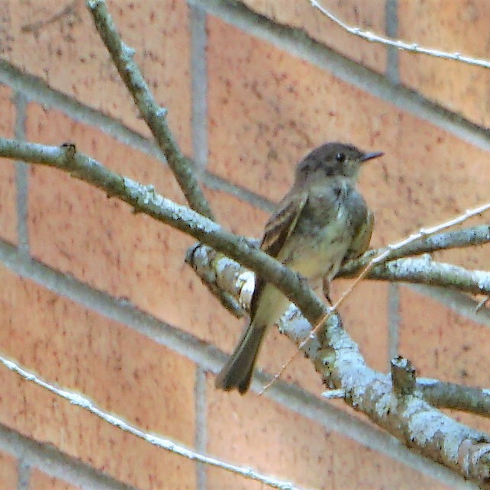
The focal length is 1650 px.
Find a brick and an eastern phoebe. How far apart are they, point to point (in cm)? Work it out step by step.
Brick: at (363, 120), depth ~ 87.1 cm
Eastern phoebe: at (307, 243), depth ~ 91.7 cm
Gap in the image plane ~ 7.1 cm
Depth gap = 91.7 - 87.1 = 4.6 cm
Distance = sqrt(gap in the image plane**2 + depth gap**2) = sqrt(7.1**2 + 4.6**2) = 8.5 cm
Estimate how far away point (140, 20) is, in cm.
83.7
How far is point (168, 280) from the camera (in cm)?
83.6
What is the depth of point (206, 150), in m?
0.840
